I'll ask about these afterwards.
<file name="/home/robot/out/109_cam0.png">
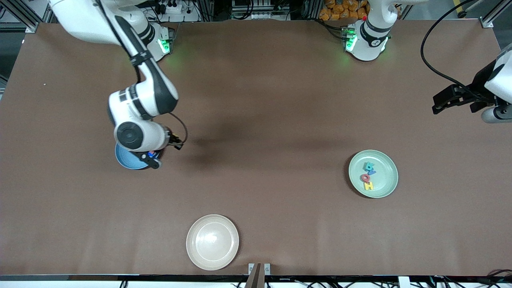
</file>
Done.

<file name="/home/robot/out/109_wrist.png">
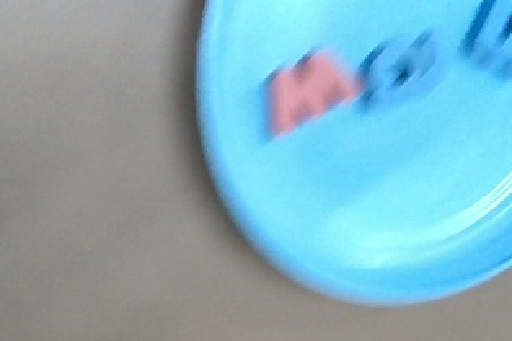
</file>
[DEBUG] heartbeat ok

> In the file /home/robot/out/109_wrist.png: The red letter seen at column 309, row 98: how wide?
0.9 in
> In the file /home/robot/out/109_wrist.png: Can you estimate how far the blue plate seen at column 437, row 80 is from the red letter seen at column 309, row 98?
2.2 in
